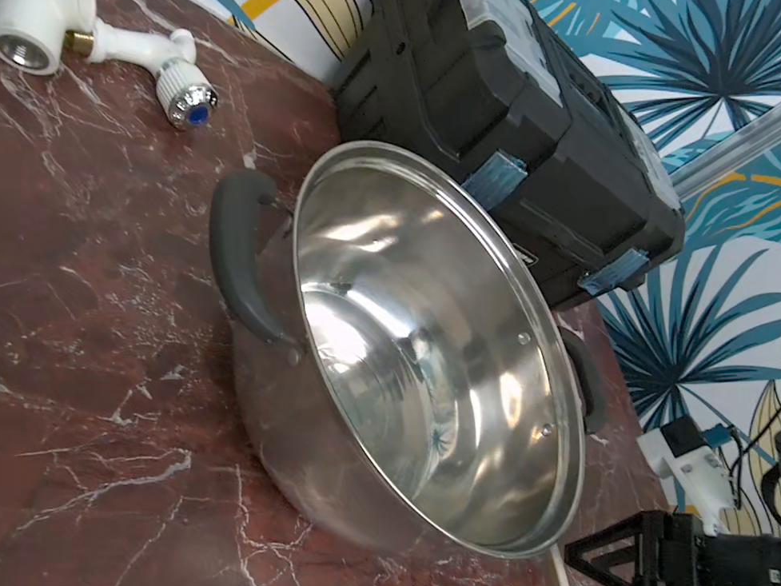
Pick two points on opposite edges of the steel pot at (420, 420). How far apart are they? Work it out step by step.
Physical size ≈ 23.8 cm
Edge pixels: (371, 143), (450, 548)
Size in pixels = √((450 − 371)² + (548 − 143)²) = 413 px
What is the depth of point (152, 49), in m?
0.390
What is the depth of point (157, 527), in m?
0.286
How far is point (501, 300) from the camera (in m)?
0.441
